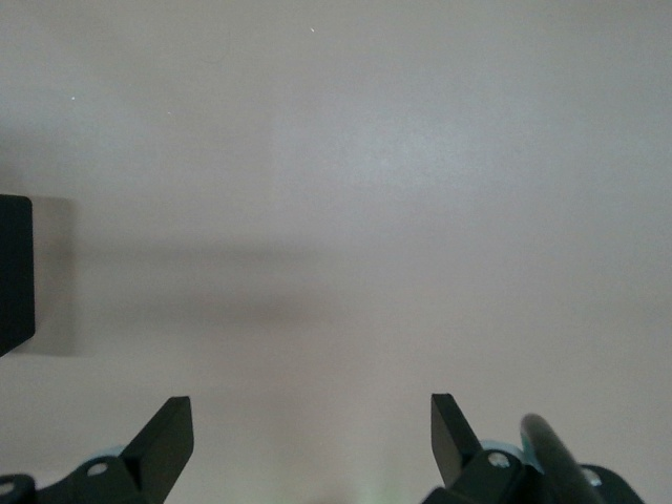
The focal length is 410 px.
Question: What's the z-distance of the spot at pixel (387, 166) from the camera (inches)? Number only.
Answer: 24.0

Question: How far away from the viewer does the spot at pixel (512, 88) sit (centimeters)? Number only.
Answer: 59.4

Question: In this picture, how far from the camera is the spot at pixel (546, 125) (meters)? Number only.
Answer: 0.602

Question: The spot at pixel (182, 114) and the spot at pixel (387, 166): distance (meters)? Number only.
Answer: 0.313

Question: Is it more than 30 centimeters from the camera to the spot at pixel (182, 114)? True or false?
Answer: true

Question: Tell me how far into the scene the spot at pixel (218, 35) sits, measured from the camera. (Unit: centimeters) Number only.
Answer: 57.9

